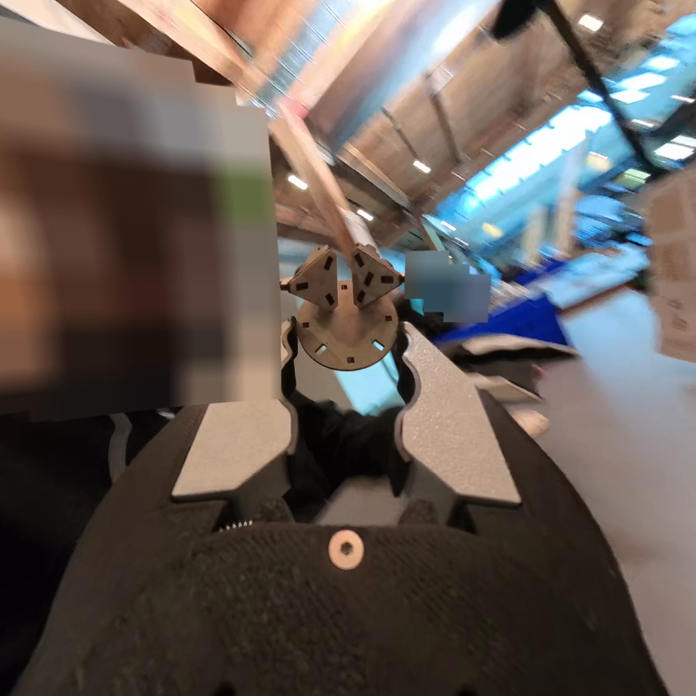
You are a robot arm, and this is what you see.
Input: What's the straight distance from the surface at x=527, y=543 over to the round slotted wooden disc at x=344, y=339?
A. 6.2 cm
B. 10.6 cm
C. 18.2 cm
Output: B
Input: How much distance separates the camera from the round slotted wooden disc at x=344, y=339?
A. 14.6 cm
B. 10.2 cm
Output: A
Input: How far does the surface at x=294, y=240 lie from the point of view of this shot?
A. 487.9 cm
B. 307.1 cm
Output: A
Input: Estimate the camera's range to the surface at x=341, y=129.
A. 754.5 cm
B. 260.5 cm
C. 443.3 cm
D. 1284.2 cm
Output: B
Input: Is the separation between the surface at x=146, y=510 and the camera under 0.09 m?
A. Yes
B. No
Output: A
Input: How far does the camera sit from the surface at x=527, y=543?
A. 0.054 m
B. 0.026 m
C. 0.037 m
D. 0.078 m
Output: A
